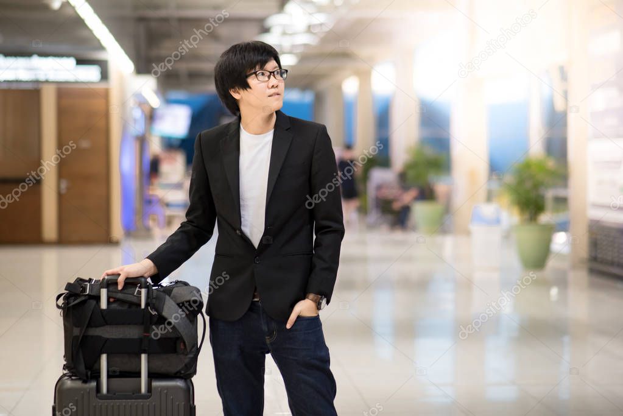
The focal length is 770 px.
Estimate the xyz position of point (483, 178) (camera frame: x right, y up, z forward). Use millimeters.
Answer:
(3442, 596, 15297)

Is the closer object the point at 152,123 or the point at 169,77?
the point at 152,123

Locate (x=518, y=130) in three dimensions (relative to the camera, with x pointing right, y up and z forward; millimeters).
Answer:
(4553, 1714, 16844)

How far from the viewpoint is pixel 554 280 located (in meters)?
8.82

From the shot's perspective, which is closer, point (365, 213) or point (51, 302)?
point (51, 302)

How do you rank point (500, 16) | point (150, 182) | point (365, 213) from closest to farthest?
point (500, 16)
point (150, 182)
point (365, 213)

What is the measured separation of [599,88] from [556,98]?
157 inches

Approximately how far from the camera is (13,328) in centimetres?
589

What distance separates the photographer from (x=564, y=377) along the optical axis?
175 inches

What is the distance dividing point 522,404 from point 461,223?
11889 millimetres

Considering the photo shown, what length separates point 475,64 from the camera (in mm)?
14820

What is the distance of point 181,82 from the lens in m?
30.8

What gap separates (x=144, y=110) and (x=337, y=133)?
1154cm

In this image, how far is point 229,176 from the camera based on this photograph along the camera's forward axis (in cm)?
212

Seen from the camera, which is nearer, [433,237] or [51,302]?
[51,302]

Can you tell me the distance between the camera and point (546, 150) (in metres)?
14.9

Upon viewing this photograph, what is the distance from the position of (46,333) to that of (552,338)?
3.72 m

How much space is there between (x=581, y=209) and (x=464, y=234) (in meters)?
5.62

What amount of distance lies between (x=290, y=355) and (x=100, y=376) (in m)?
0.51

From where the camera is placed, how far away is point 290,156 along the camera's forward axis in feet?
6.96

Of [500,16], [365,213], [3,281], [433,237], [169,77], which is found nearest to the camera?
[3,281]

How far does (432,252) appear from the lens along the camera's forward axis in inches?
480

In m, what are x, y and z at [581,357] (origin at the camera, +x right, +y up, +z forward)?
(1.75, -0.97, 4.96)
